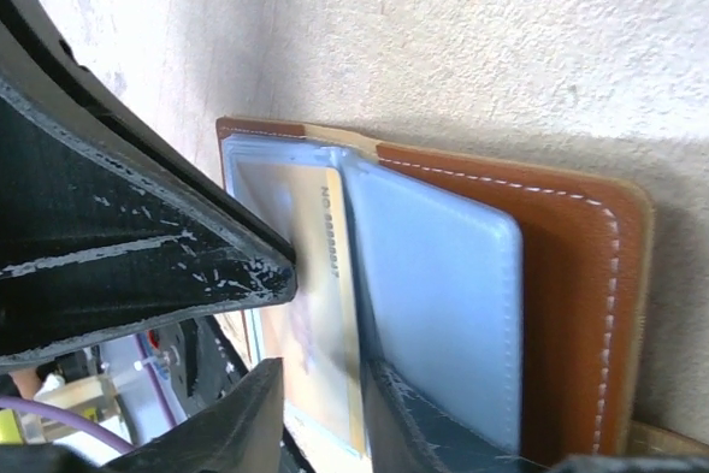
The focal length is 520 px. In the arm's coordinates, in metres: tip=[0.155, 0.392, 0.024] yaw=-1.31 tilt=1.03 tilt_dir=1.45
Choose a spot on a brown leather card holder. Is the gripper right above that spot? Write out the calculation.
Brown leather card holder: at (584, 214)
Where the gripper would land: (348, 364)
Offset right in the image ≈ 0.059 m
Offset up in the image ≈ 0.064 m
Image right, in the arm's axes = (cos(yaw), sin(yaw)) = (cos(-1.31), sin(-1.31)) = (0.258, -0.966)
Image up, in the arm's axes = (-sin(yaw), cos(yaw)) = (0.966, 0.258)
Move = offset right · image right + offset up · image up = 0.059 · (0.258, -0.966) + 0.064 · (0.966, 0.258) = (0.077, -0.040) m
New position = tip + move = (0.155, 0.392) + (0.077, -0.040) = (0.232, 0.352) m
Distance to move = √(0.077² + (-0.040)²) = 0.087 m
Lined up (within 0.02 m)? 0.087 ≥ 0.02, so no
